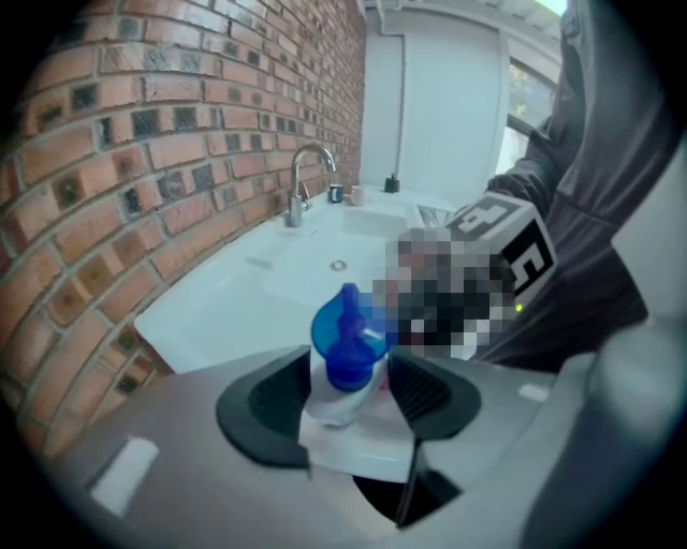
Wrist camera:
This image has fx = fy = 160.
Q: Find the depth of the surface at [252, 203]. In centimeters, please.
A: 39.7 cm.
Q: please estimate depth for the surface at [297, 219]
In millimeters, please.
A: The surface at [297, 219] sits about 523 mm away.
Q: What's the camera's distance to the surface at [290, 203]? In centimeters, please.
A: Its depth is about 49.4 cm.
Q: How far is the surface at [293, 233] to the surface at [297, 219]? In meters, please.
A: Just about 0.061 m.
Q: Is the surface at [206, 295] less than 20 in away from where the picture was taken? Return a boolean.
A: true
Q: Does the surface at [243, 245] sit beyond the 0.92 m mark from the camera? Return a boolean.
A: false
